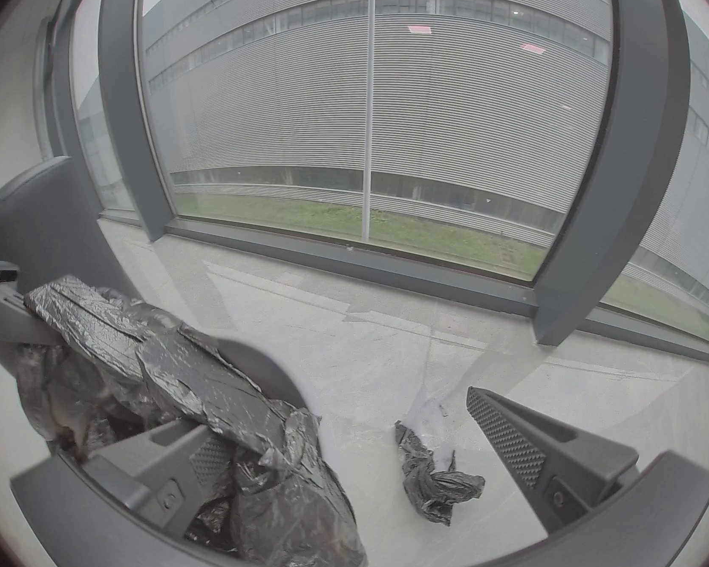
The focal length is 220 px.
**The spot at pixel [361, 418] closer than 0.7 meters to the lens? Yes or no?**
yes

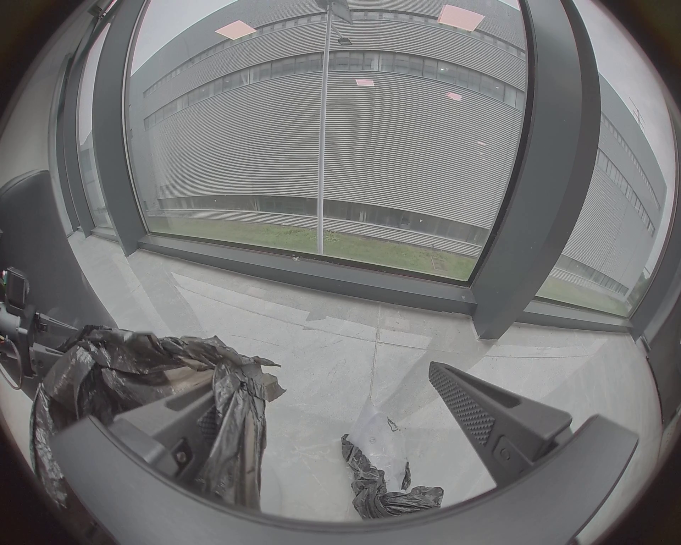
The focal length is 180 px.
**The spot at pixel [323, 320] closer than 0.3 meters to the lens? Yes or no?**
no

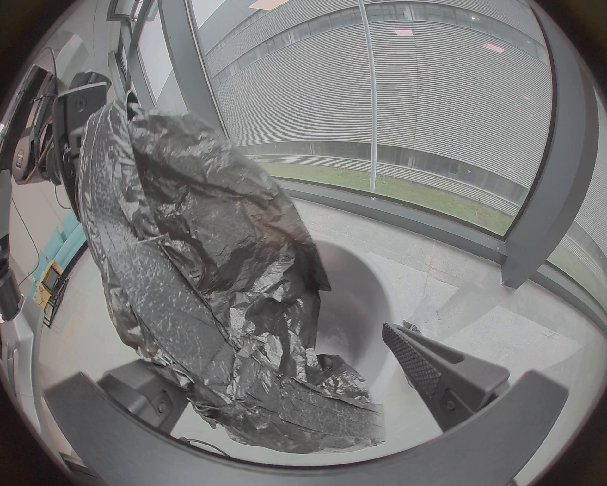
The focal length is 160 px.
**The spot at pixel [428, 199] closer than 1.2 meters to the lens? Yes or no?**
yes

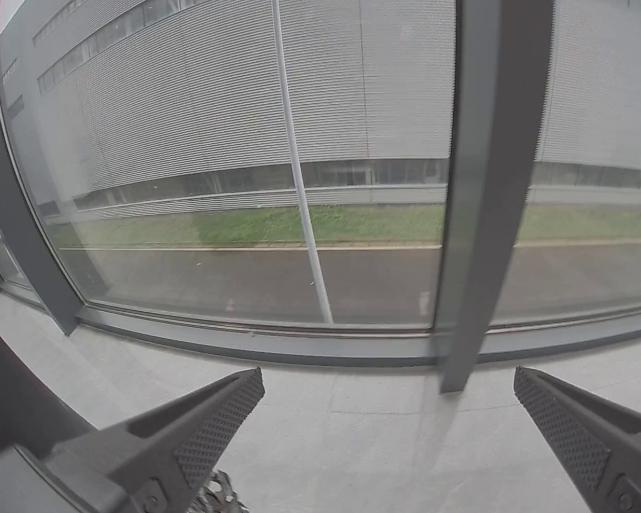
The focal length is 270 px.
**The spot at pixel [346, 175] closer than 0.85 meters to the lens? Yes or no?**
yes

